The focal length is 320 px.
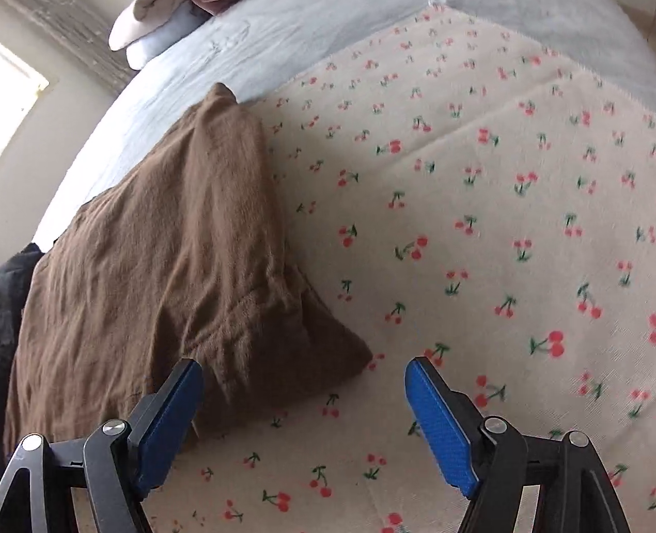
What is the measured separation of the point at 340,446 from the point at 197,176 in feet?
0.612

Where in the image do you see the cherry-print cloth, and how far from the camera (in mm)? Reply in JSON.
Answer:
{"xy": [511, 225], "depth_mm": 145}

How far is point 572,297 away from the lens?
4.61 inches

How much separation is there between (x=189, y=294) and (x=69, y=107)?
249.9 centimetres

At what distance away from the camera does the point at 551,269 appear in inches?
5.01

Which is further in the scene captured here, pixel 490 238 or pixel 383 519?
pixel 490 238

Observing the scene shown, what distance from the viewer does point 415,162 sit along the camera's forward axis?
18.7 centimetres

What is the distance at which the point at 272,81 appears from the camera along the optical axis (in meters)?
0.326

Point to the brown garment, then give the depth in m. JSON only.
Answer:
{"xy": [160, 266], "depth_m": 0.195}

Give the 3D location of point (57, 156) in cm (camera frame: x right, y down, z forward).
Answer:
(-186.9, -80.2, 152.7)

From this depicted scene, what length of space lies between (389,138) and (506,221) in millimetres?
100

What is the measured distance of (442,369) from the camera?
0.134 meters

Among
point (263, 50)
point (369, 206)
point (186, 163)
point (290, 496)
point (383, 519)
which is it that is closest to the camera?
point (383, 519)

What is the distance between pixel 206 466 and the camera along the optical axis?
164 millimetres

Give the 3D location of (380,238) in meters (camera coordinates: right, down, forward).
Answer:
(0.030, -0.016, 0.177)

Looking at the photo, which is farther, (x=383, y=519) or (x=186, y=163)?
(x=186, y=163)

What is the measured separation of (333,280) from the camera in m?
0.179

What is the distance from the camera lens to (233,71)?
1.366ft

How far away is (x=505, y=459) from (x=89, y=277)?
323 millimetres
